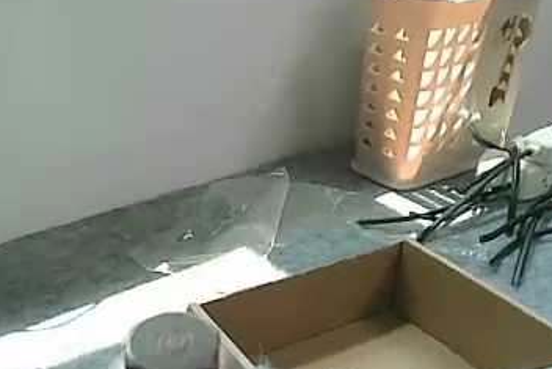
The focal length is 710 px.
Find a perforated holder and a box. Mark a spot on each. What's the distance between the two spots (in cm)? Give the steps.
Perforated holder: at (424, 40), depth: about 53.8 cm
Box: at (392, 317), depth: about 44.2 cm
Gap across the image: about 21.1 cm
Depth gap = 53.8 - 44.2 = 9.6 cm
Distance = sqrt(gap across the image^2 + depth gap^2) = sqrt(21.1^2 + 9.6^2) = 23.2 cm
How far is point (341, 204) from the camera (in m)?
0.595
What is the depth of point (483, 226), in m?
0.543
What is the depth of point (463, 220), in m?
0.553
